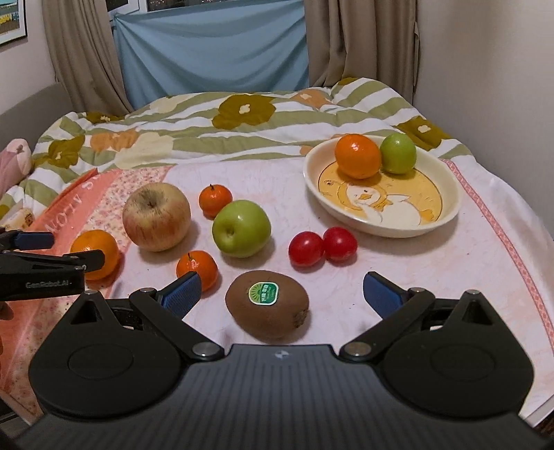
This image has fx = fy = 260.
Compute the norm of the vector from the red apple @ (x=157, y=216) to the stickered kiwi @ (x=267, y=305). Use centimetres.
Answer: About 13.1 cm.
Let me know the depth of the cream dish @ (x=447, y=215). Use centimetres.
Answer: The depth is 23.4 cm.
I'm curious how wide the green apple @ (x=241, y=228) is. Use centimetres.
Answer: About 5.3 cm.
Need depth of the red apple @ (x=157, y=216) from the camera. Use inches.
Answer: I'd estimate 8.7 in.
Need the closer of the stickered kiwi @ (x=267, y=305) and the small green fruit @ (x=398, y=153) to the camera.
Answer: It's the stickered kiwi.
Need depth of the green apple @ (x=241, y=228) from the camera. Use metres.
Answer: Roughly 0.221 m.
